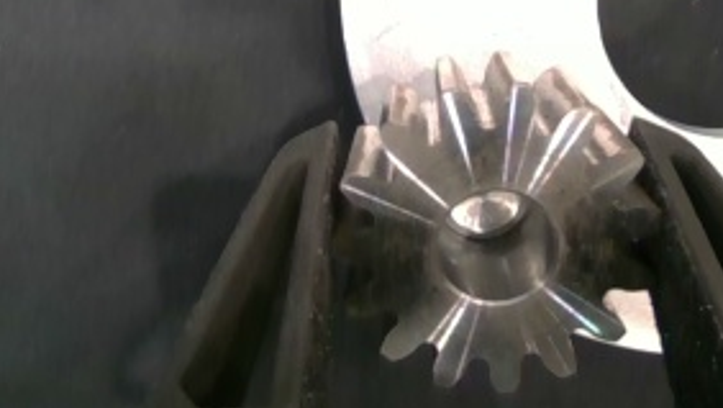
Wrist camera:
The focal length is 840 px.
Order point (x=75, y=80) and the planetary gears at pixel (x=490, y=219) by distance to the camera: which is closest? planetary gears at pixel (x=490, y=219)
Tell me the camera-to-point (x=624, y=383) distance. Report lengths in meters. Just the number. 0.167
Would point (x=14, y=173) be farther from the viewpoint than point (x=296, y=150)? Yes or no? yes
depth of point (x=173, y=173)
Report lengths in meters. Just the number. 0.159
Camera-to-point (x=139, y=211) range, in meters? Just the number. 0.162
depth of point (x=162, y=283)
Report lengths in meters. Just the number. 0.167
